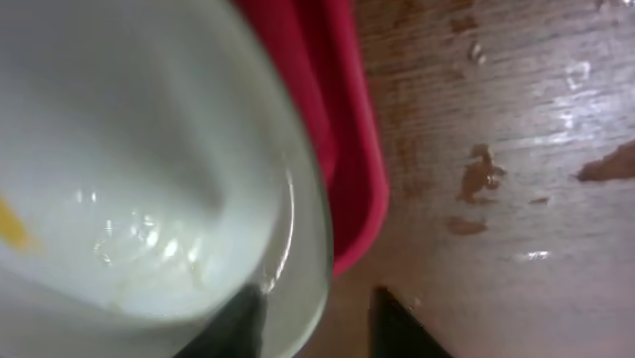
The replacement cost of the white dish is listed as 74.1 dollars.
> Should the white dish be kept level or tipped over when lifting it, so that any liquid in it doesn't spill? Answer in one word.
Level
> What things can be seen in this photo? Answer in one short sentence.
A white dish, a red tray-like object and a wet brown wooden surface are in view, with dark gripper tips at the bottom edge.
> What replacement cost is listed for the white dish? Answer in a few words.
74.1 dollars
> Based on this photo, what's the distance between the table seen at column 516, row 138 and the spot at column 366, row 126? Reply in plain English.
Straight line: 4.4 centimeters.
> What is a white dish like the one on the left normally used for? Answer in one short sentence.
It is normally used for holding or serving food.
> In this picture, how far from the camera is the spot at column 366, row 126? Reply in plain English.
Approximately 10.2 centimeters.
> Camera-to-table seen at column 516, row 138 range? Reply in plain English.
Its depth is about 10.3 centimeters.
